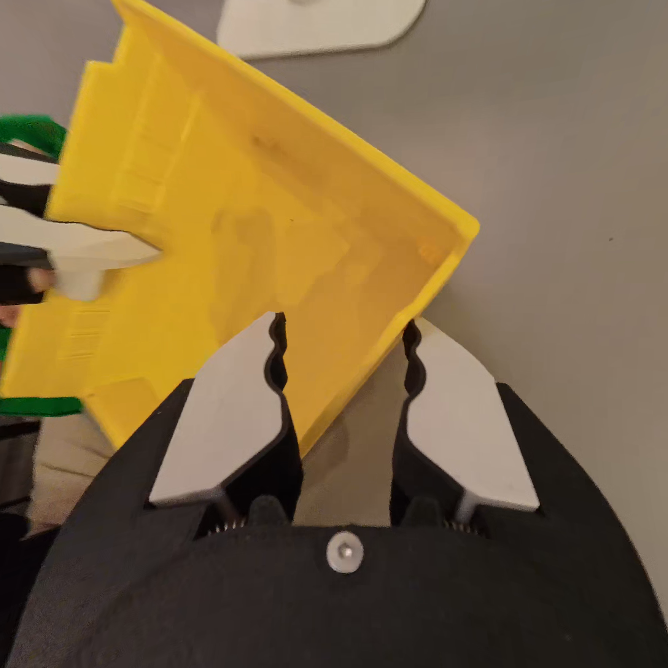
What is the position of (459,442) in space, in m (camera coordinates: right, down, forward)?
(0.030, 0.026, 0.071)

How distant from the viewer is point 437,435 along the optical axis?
2.85 inches

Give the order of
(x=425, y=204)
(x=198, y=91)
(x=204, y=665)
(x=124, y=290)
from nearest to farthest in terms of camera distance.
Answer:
(x=204, y=665)
(x=425, y=204)
(x=198, y=91)
(x=124, y=290)

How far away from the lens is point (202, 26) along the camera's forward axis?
0.356m

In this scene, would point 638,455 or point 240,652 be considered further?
point 638,455

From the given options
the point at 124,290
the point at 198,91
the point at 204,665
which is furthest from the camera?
the point at 124,290

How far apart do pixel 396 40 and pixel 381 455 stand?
31.4cm

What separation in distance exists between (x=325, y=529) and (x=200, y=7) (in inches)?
20.69

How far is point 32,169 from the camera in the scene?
0.660ft

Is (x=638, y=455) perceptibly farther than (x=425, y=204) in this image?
Yes

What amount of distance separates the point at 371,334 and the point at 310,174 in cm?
11.5

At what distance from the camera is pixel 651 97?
163 millimetres

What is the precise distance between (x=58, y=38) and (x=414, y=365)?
2.714 feet

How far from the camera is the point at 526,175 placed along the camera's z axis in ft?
0.620

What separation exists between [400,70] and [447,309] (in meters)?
0.187

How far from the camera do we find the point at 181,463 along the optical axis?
6.7 cm

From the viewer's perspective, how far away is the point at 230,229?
26.3 centimetres

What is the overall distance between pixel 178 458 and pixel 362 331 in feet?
0.530

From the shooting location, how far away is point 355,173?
133 millimetres

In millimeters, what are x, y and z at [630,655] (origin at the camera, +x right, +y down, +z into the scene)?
(42, 45, 40)

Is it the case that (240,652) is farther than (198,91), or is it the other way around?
(198,91)

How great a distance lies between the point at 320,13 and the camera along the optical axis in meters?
0.272

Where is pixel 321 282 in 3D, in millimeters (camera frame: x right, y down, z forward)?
(-9, -39, 236)
